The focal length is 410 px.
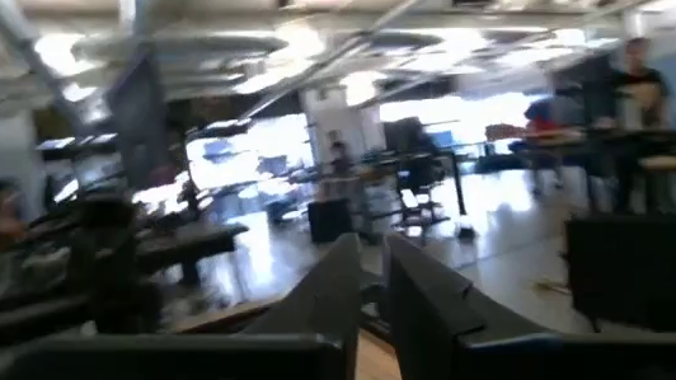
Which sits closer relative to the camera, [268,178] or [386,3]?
[386,3]

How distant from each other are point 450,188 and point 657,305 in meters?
2.86

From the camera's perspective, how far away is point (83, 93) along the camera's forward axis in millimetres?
4126

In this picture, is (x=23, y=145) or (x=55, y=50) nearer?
(x=55, y=50)

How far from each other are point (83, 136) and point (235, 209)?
1.81 meters

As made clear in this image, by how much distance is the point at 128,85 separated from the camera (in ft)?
3.99

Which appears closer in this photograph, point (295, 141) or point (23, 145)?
point (23, 145)

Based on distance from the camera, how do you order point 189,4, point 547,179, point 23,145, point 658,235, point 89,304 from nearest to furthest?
point 89,304
point 658,235
point 189,4
point 23,145
point 547,179

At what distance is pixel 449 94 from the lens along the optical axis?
5.32 metres

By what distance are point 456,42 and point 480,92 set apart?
699mm

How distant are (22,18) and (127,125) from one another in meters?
3.00

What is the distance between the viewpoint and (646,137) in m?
2.95

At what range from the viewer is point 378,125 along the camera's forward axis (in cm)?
532.0

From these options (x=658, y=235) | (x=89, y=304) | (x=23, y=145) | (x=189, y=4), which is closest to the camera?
(x=89, y=304)

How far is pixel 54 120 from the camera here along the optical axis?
4138 millimetres

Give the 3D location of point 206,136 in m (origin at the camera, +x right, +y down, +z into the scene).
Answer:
(-1.599, -0.651, 4.992)

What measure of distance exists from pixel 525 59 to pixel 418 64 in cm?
132.0

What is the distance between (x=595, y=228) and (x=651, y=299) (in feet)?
1.35

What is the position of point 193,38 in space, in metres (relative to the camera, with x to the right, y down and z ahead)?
(-1.446, -1.517, 4.074)

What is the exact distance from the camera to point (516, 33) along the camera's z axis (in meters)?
4.92

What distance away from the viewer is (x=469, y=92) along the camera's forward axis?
5289mm

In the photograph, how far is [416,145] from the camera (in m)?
4.81

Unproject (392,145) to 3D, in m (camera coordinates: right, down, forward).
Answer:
(0.642, -0.531, 4.903)
